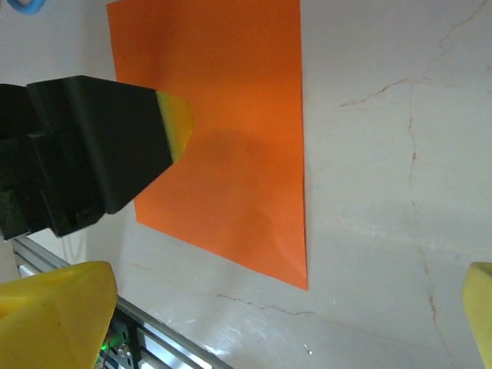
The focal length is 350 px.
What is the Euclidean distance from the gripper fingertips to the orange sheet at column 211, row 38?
The orange sheet at column 211, row 38 sits 178 millimeters from the gripper's fingertips.
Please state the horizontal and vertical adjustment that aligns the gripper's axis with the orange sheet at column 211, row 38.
Aligning the claw with the orange sheet at column 211, row 38 in the gripper's frame takes 50 millimeters left and 37 millimeters up.
